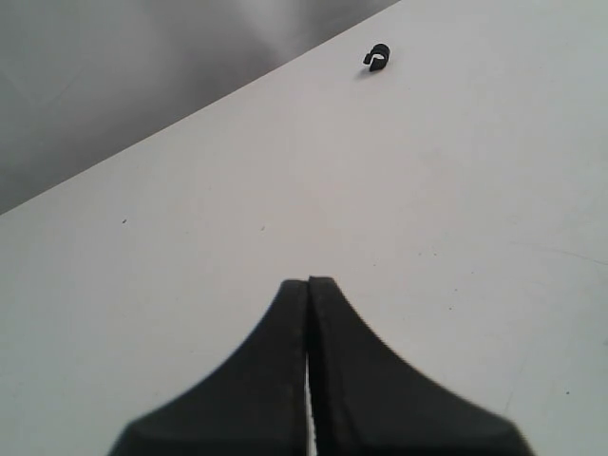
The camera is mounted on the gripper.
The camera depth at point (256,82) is 62 centimetres.
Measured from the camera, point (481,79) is 43 centimetres away.
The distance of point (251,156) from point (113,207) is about 18 centimetres.
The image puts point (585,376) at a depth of 22 centimetres.
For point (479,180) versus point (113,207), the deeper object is point (113,207).
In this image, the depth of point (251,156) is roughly 50 centimetres.
